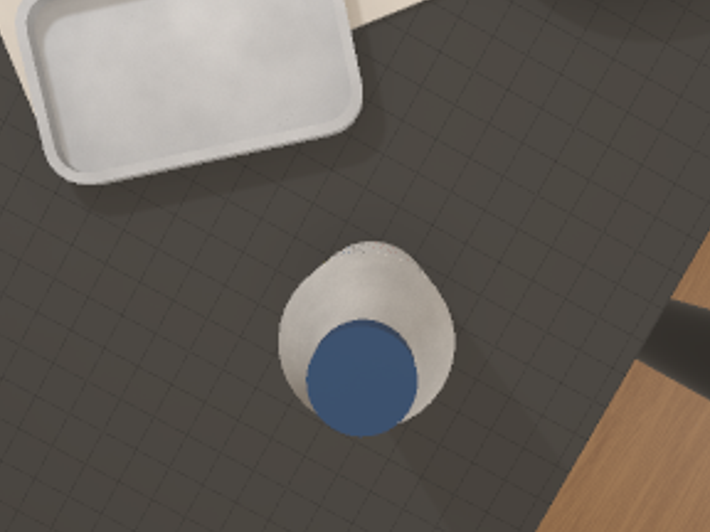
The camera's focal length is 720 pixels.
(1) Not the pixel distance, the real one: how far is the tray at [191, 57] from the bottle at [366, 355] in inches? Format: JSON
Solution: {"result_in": 9.6}
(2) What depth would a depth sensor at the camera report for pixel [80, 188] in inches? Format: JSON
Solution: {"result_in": 15.3}
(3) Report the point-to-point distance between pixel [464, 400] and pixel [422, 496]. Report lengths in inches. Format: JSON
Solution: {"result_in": 2.3}
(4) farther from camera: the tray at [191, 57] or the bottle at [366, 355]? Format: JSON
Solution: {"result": "tray"}
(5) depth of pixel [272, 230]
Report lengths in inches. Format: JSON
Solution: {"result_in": 15.2}
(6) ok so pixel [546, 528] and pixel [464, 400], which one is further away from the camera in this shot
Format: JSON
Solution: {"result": "pixel [546, 528]"}
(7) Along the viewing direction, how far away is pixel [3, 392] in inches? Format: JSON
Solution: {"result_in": 15.6}
